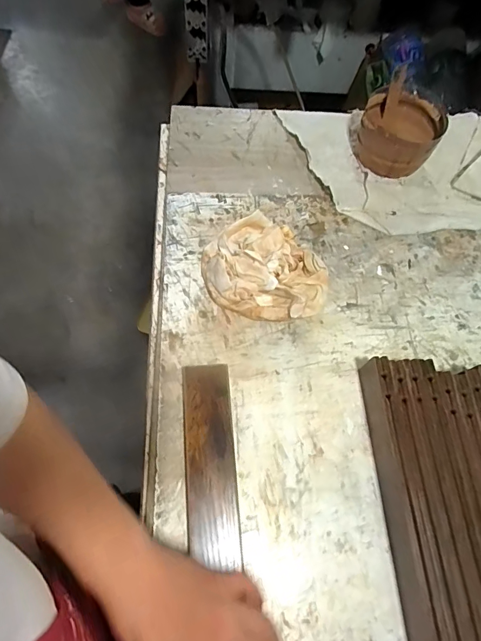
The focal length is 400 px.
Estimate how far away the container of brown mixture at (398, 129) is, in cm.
54.7
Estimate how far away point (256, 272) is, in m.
0.43
